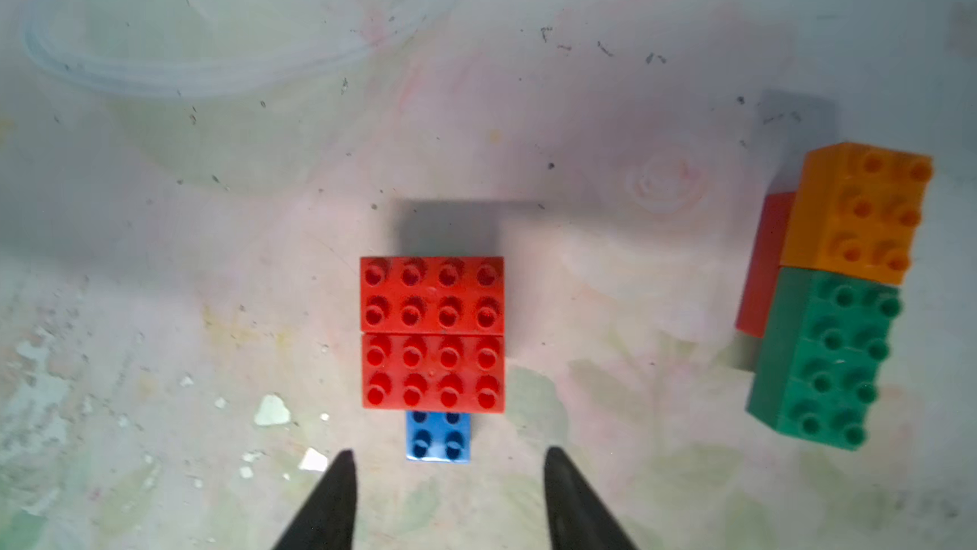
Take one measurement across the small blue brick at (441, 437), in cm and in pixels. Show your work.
True span ≈ 3.0 cm
Endpoints: (406, 436), (470, 438)
Apparent span = sqrt((470 - 406)^2 + (438 - 436)^2) = 64 px
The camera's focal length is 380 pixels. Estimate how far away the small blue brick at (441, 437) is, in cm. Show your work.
Depth = focal length * true span / apparent span = 380 * 3.0 / 64 = 17.8 cm
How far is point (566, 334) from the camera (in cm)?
20.1
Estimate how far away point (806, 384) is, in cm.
15.2
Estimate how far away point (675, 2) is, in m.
0.19
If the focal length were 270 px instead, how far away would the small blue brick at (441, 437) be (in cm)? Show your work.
Depth = focal length * true span / apparent span = 270 * 3.0 / 64 = 12.7 cm
